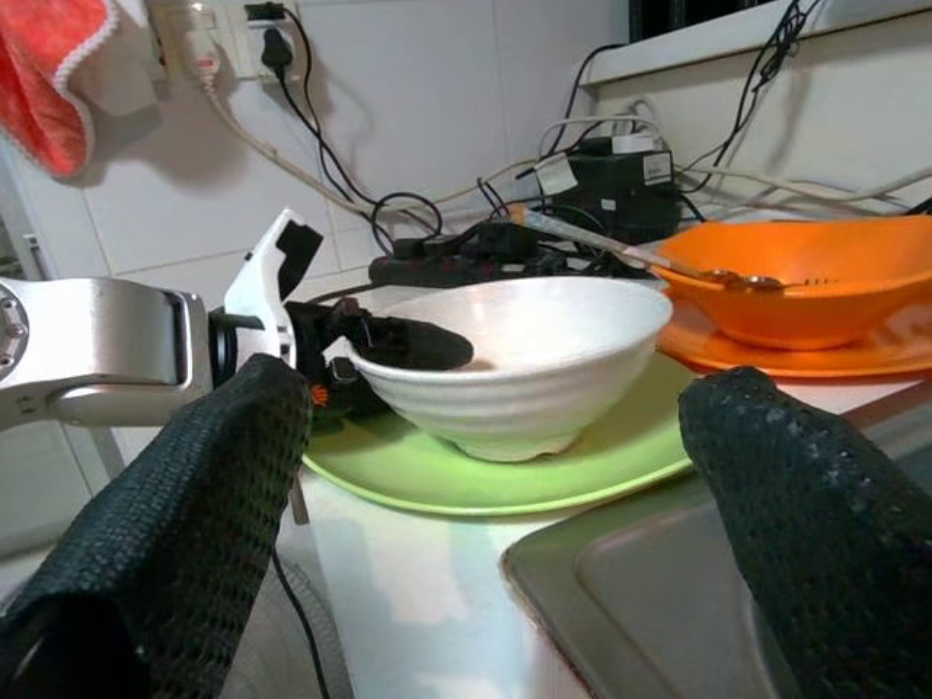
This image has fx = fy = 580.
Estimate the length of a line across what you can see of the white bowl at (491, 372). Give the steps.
True size ≈ 11.9 cm
Edges: (372, 385), (650, 356)
Apparent size = sqrt((650 - 372)^2 + (385 - 356)^2) = 280 px
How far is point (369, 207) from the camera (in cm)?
78.1
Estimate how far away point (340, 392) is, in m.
0.279
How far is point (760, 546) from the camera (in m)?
0.078
